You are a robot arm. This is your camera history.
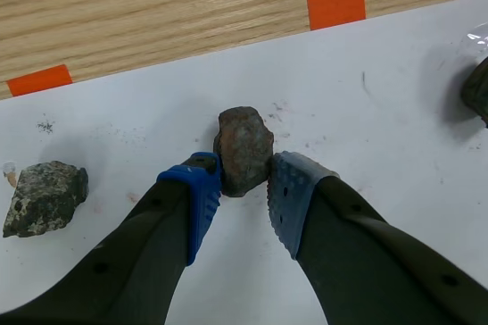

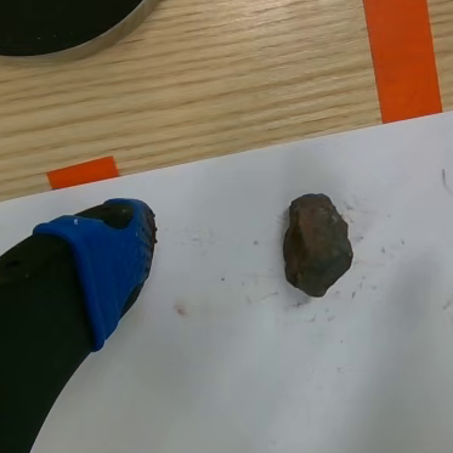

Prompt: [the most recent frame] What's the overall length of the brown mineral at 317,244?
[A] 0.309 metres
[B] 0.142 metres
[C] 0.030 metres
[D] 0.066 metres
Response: C

